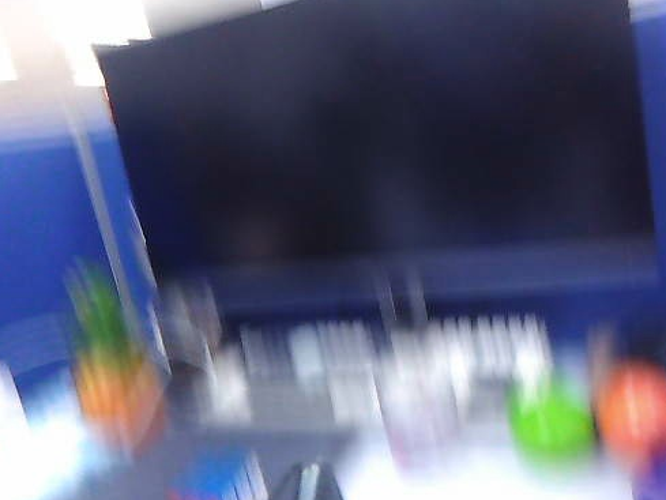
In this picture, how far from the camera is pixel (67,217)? In this image, the depth of pixel (67,217) is roughly 0.917 m.
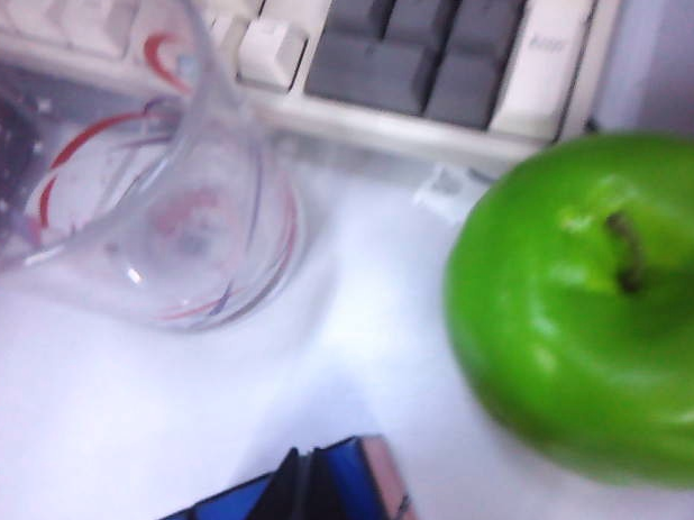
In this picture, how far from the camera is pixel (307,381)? In this image, the depth of pixel (307,381) is roughly 0.167 m.
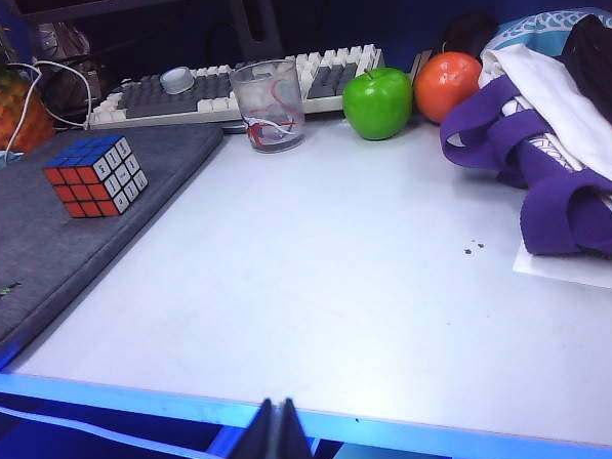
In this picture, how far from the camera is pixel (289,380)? In this image, the depth of pixel (289,380) is roughly 0.276 m.
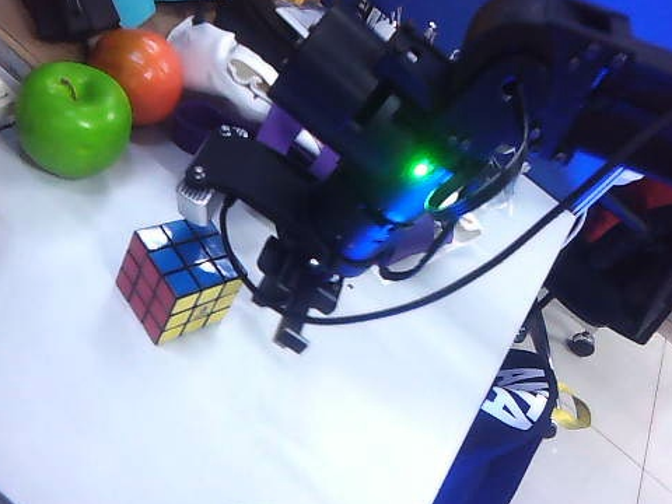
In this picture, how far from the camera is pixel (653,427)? In this image, the depth of pixel (653,427) is roughly 1.811 m.
